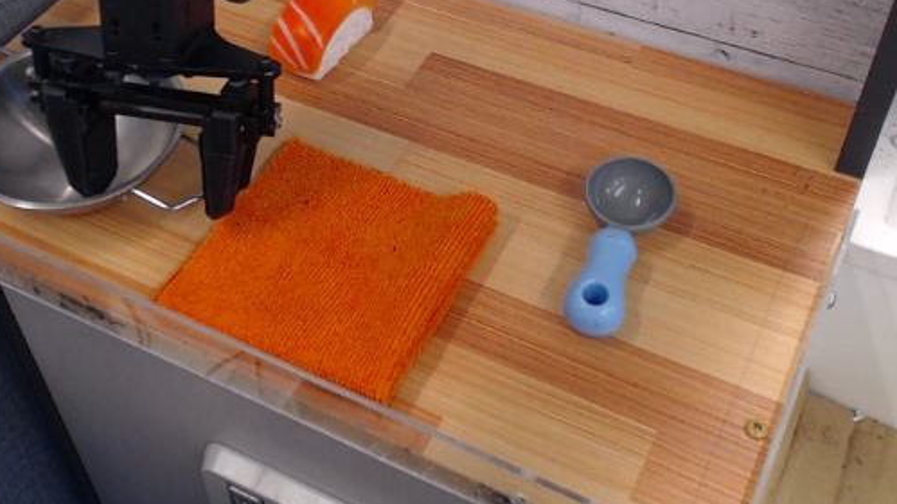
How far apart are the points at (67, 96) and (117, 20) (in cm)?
4.1
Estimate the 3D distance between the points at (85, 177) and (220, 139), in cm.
6.5
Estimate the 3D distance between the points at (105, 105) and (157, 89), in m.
0.02
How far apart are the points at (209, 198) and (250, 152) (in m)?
0.03
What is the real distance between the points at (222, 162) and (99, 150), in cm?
6.2
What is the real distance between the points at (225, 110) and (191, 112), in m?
0.02
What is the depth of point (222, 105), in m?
0.41
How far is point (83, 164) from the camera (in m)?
0.44
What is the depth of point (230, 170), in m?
0.42
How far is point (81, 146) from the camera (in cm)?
43.2
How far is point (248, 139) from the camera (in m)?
0.43
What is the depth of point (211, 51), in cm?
42.0
